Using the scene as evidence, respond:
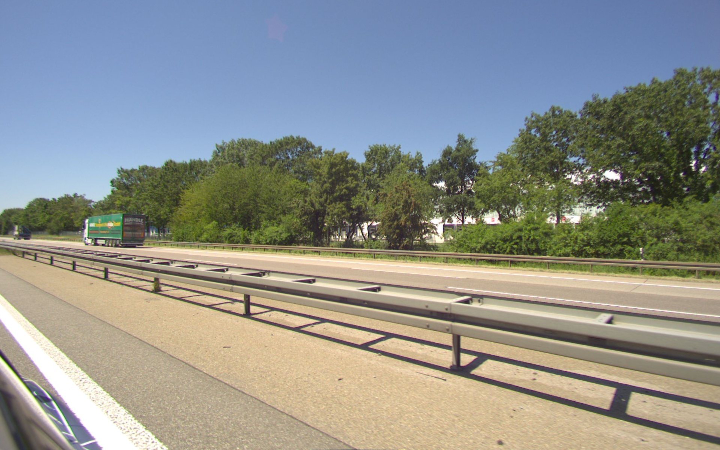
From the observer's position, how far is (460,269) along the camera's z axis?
20.9 m

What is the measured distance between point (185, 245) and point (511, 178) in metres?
39.2

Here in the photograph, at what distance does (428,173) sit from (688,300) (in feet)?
110

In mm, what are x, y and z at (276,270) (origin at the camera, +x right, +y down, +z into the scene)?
(-3455, 2041, 16597)

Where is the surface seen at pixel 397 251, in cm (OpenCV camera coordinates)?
(358, 219, 3086)

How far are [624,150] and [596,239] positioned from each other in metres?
14.5

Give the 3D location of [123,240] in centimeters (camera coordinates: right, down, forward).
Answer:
(-2659, 187, 4307)

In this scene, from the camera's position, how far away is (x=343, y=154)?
1372 inches

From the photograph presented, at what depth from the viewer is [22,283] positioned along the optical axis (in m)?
10.9

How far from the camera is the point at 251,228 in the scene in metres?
47.4

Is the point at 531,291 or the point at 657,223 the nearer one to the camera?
the point at 531,291

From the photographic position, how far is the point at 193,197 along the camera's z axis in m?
60.7

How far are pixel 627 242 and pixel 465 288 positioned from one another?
14420 mm

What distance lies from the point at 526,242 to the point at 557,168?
675 inches

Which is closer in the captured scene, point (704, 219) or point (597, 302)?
point (597, 302)

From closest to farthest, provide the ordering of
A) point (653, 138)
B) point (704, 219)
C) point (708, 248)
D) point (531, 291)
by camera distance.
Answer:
point (531, 291), point (708, 248), point (704, 219), point (653, 138)

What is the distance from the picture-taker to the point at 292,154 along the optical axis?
6503 cm

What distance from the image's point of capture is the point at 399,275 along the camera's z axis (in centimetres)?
1587

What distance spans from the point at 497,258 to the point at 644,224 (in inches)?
308

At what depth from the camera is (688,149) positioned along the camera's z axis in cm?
2682

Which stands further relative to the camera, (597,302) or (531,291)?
(531,291)

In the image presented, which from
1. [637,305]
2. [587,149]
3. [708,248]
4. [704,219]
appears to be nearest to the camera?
[637,305]

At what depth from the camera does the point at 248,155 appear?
6479 cm
